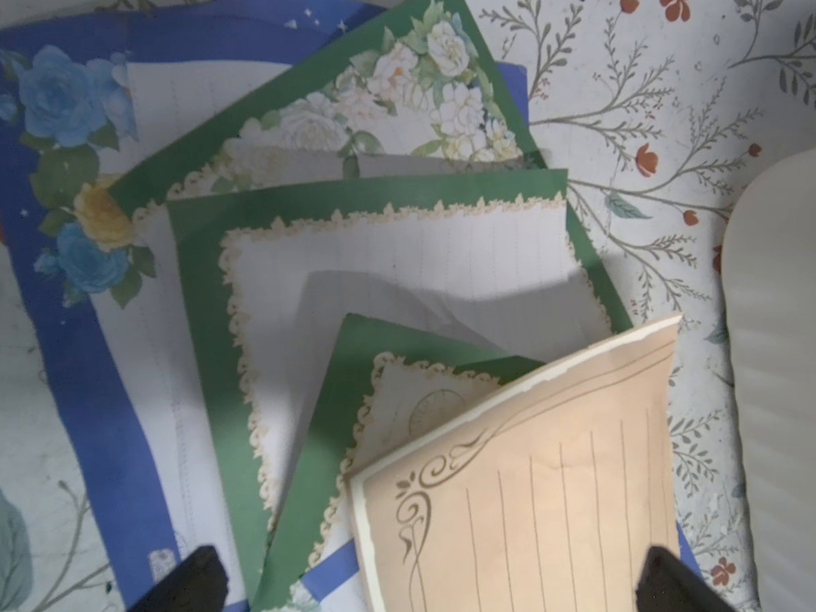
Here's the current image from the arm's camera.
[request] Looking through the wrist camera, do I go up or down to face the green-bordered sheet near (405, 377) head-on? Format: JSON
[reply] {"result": "up"}
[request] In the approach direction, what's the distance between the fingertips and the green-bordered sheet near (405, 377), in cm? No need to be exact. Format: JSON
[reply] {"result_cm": 5}
